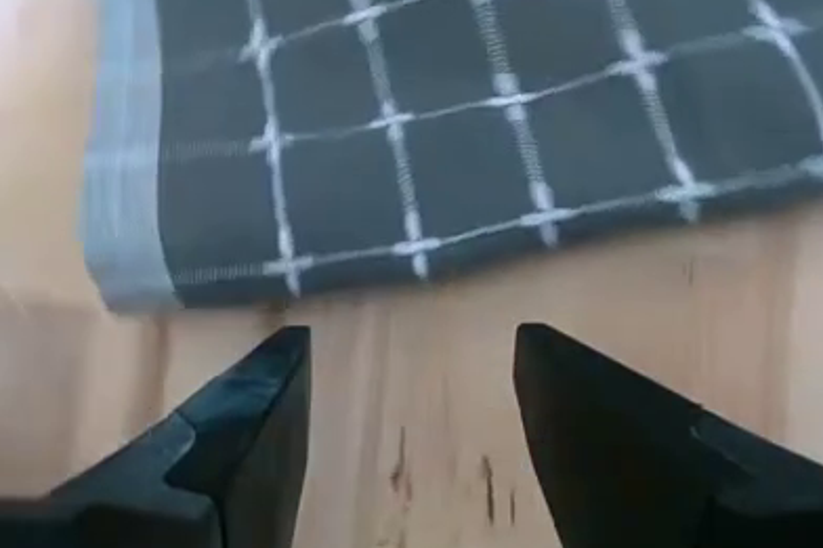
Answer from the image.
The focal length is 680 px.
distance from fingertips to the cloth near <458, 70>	3.6 inches
